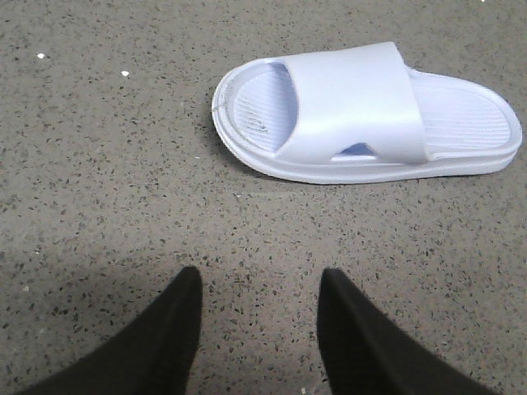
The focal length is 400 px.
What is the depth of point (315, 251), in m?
0.255
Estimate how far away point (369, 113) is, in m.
0.250
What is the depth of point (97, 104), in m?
0.263
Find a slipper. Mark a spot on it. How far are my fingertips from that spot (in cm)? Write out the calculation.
Where the fingertips would meet: pixel (262, 296), depth ~ 11.6 cm
Slipper: pixel (347, 115), depth ~ 24.9 cm
Forward = object depth - fingertip depth = 24.9 - 11.6 = 13.3 cm
Right of the fingertips ~ 5.1 cm
Down from the fingertips ~ -7.3 cm
Straight-line distance = sqrt(forward**2 + right**2 + down**2) = sqrt(13.3**2 + 5.1**2 + (-7.3)**2) = 16.0 cm
